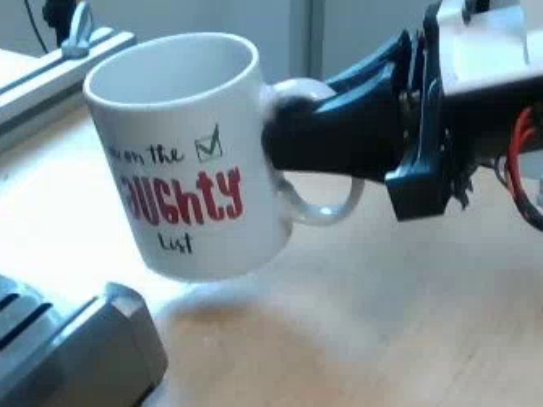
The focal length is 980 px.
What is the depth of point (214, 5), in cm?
139.0
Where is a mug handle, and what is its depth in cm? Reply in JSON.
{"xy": [303, 211], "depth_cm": 49.0}
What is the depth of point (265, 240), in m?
0.477
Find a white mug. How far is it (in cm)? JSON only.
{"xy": [180, 106], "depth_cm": 41.6}
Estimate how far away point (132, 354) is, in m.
0.415
